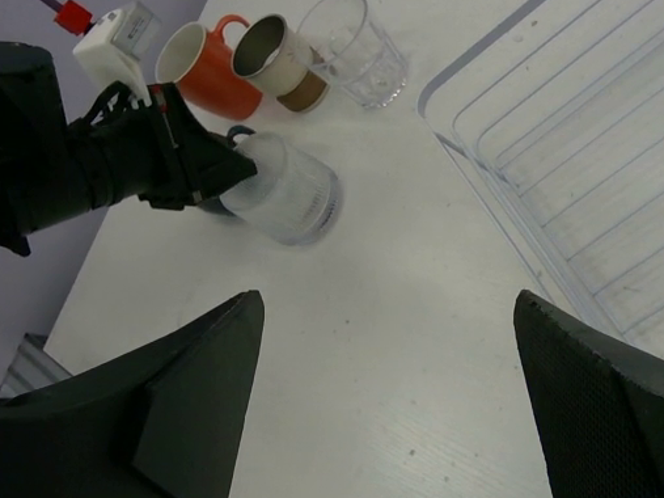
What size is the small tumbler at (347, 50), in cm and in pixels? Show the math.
Real size ≈ 11.3 cm
Edges: (317, 4), (383, 105)
Size in the image = √((383 - 317)² + (105 - 4)²) = 121 px
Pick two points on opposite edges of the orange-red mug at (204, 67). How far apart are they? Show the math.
Real size ≈ 10.0 cm
Edges: (197, 23), (213, 113)
Size in the image = √((213 - 197)² + (113 - 23)²) = 91 px
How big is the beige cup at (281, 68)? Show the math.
Real size ≈ 10.8 cm
Edges: (245, 32), (317, 104)
Size in the image = √((317 - 245)² + (104 - 32)²) = 102 px
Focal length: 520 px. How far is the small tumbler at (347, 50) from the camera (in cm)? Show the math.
Depth = focal length × real size / size in the image = 520 × 11.3 / 121 = 48.6 cm
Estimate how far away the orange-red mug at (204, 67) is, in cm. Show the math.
Depth = focal length × real size / size in the image = 520 × 10.0 / 91 = 57.1 cm
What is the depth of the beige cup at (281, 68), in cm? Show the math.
Depth = focal length × real size / size in the image = 520 × 10.8 / 102 = 55.1 cm
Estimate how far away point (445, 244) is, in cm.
42.5
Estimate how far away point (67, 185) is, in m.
0.342
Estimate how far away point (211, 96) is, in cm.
58.5
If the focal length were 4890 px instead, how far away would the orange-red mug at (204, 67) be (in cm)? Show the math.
Depth = focal length × real size / size in the image = 4890 × 10.0 / 91 = 537.4 cm
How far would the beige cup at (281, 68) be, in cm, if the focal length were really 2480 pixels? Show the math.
Depth = focal length × real size / size in the image = 2480 × 10.8 / 102 = 262.6 cm
